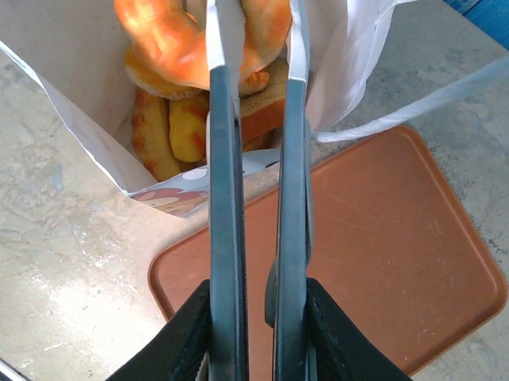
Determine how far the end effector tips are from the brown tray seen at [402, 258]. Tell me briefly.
Approximately 34.7 centimeters.
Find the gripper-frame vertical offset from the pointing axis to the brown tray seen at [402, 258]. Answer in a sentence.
You'd move 18.3 centimeters down.
